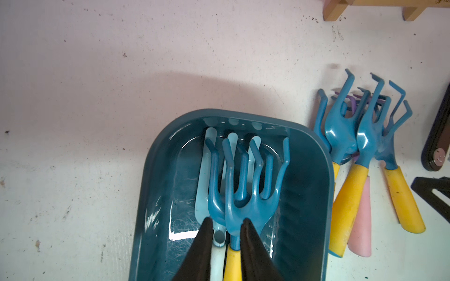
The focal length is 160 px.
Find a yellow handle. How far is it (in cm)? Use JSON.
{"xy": [346, 205], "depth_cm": 18.2}
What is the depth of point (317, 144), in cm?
14.3
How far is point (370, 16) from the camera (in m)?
0.238
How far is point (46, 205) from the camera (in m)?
0.151
